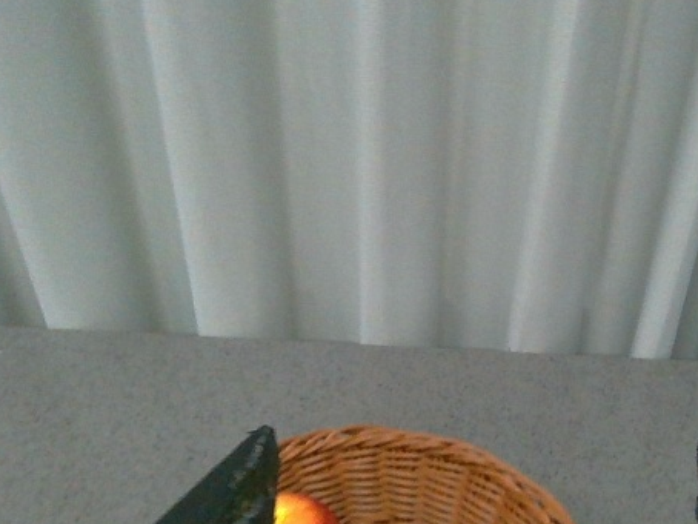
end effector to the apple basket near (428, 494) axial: 18.7 cm.
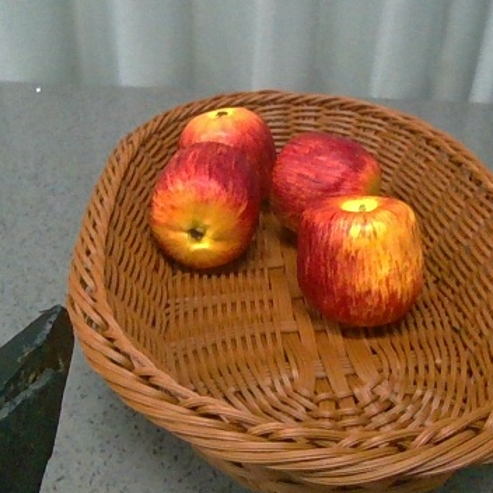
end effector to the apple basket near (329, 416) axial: 9.0 cm.
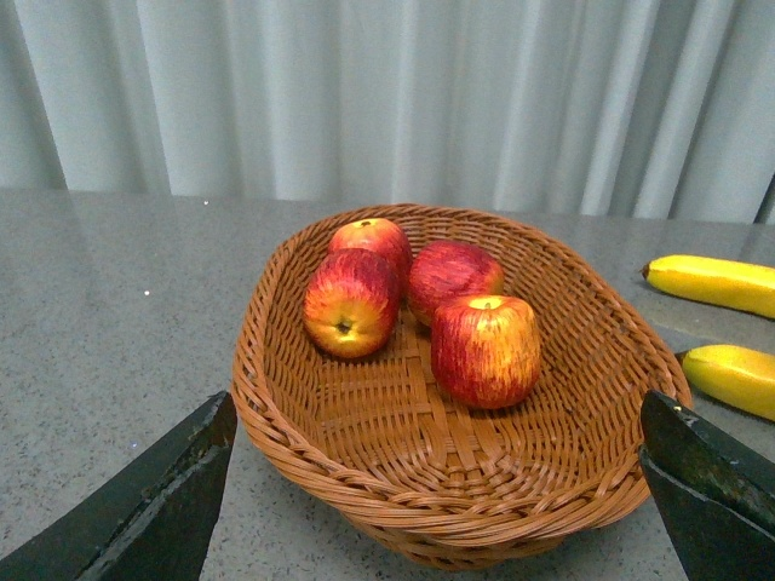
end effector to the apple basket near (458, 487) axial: 8.9 cm.
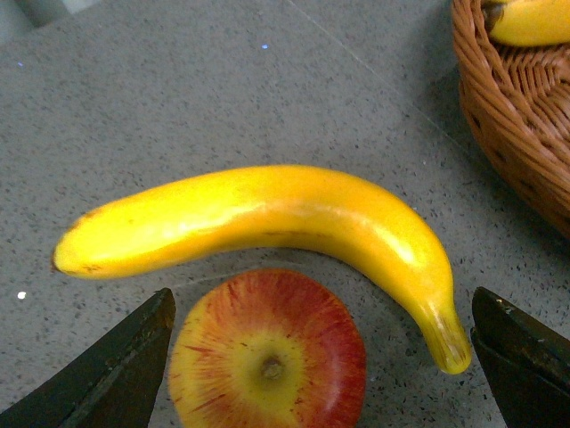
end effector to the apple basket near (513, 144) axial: 6.4 cm.
